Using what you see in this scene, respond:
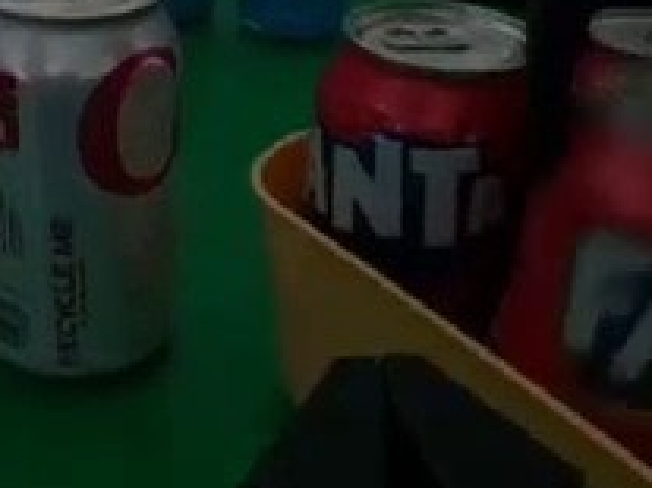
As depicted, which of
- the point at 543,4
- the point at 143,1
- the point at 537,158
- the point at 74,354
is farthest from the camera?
the point at 74,354

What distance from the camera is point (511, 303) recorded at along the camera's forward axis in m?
0.242

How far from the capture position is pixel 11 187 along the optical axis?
0.289m

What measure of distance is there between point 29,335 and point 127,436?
44 millimetres

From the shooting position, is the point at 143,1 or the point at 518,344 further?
the point at 143,1

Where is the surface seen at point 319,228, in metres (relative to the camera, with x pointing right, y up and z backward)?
(-0.002, 0.004, -0.288)

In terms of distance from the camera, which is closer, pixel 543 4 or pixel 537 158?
pixel 543 4

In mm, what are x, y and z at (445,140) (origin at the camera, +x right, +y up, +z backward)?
(29, 26, -255)

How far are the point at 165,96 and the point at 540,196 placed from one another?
0.386 feet

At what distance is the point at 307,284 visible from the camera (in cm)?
28.1

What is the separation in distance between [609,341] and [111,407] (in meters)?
0.168

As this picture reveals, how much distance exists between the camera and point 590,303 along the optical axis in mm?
216

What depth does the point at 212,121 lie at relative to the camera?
0.510 m

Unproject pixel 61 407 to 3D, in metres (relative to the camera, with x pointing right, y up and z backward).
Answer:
(-0.083, -0.052, -0.319)

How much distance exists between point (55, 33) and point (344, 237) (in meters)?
0.096

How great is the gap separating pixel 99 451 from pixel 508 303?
13.6 centimetres

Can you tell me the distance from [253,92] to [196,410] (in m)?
0.255

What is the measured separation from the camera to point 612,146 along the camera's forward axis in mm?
213

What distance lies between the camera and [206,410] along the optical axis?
32.5 centimetres

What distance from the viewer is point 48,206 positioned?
290 mm

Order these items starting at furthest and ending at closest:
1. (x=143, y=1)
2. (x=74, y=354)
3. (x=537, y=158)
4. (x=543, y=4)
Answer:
1. (x=74, y=354)
2. (x=143, y=1)
3. (x=537, y=158)
4. (x=543, y=4)

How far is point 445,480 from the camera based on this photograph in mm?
78

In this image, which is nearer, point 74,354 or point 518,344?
point 518,344
